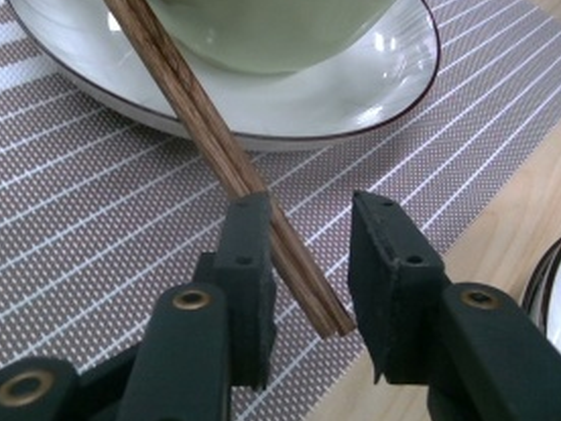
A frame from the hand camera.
Input: If I'm looking through this camera, how far away is the white saucer seen at (346, 100) in cm?
Output: 19.1
Input: I need to know which is nearer the camera, point (539, 293) or point (273, 37).
Output: point (539, 293)
Input: Where along the depth axis is point (541, 139), counting from the camera in cm?
Output: 23.6
Input: How far is point (421, 27) from where the picture was taken in cm?
Output: 20.2
Input: How far away does point (265, 415) sit from the point where this was shot in cm?
Output: 12.5
Input: Tell me how far it is between the white saucer seen at (346, 100) and point (539, 293). (Unit: cm)
Output: 10.6
Input: So how far is point (541, 139) from point (273, 37) in cm?
Output: 16.8
